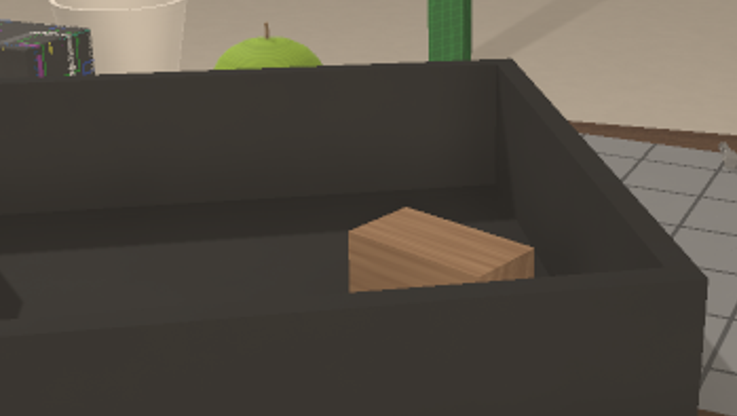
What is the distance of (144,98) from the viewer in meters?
0.638

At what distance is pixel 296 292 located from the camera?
553 millimetres

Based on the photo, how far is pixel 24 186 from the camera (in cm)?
65.0

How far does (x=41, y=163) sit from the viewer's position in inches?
25.42

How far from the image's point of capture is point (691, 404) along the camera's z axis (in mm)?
403

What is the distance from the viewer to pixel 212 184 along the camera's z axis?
0.660m

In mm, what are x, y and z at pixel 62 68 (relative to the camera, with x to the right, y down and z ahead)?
(-187, -87, 748)

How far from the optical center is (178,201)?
2.171 ft

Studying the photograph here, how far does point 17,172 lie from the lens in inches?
25.44

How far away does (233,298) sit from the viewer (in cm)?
54.9
